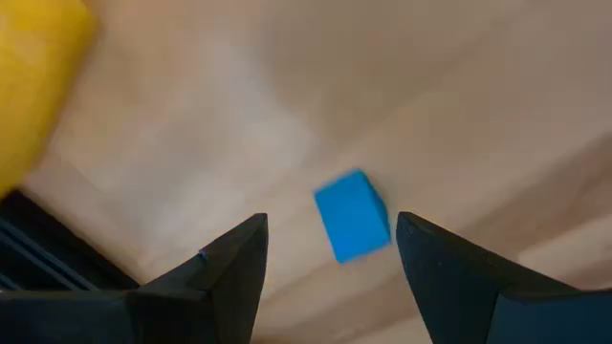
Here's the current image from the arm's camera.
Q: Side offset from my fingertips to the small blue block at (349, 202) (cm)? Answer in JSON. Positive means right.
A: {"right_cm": 1.1}
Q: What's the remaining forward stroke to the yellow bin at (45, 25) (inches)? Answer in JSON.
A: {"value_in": 1.6}
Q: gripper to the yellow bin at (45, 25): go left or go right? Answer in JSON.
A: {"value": "left"}
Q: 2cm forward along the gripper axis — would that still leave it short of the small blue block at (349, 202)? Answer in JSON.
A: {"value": true}
